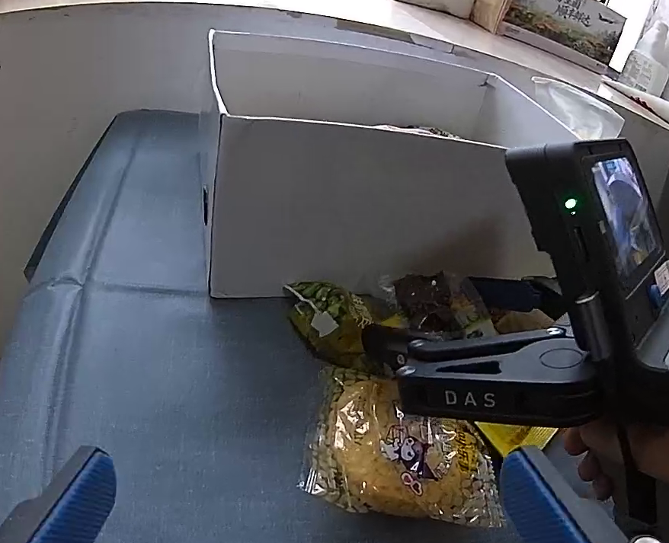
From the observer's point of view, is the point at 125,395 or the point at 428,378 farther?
the point at 125,395

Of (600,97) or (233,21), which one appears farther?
(600,97)

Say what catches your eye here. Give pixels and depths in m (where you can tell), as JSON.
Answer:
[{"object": "table", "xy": [183, 396], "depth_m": 0.225}, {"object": "clear yellow snack bag", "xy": [396, 457]}]

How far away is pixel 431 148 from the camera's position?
0.247 meters

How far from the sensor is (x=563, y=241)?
0.147 meters

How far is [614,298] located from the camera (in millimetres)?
136

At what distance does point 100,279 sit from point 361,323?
0.167 metres

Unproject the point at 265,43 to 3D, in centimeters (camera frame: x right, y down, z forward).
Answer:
(-5.7, -20.0, 37.2)

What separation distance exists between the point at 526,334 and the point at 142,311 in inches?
8.29

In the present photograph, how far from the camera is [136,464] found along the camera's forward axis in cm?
19.1

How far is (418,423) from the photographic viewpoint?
0.220 m

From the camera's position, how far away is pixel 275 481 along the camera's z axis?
0.661 feet

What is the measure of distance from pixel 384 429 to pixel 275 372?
0.071 metres

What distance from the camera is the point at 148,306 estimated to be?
10.46 inches

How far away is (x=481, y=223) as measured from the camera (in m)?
0.295

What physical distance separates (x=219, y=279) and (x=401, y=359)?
0.120 metres

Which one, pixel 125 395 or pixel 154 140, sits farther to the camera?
pixel 154 140

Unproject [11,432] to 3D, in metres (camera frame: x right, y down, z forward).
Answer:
(-0.161, 0.077, 0.182)
